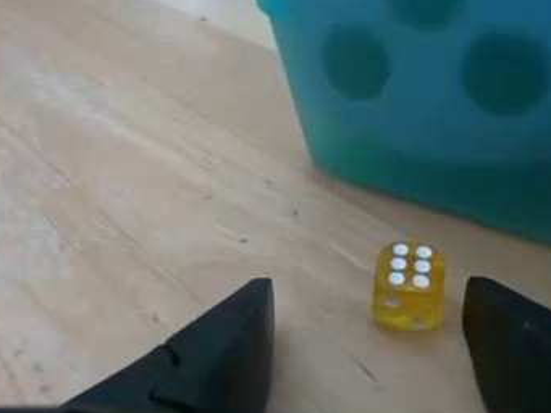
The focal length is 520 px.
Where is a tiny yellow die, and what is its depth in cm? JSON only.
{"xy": [411, 287], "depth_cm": 10.1}
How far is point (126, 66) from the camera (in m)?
0.186
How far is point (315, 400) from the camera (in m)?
0.095
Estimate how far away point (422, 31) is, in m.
0.095
